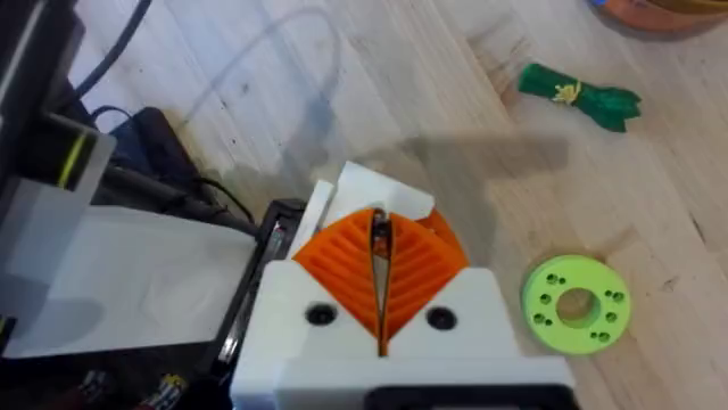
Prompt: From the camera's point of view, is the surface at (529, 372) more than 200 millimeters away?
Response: No.

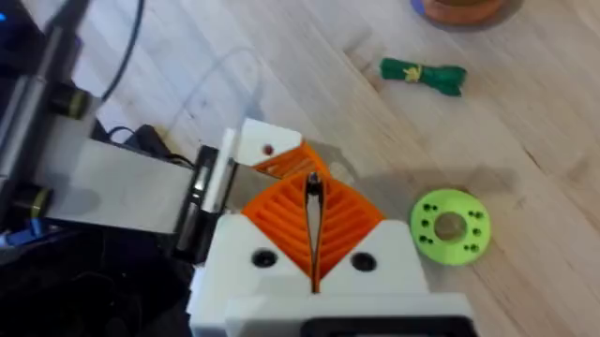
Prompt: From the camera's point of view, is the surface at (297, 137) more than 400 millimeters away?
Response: No.

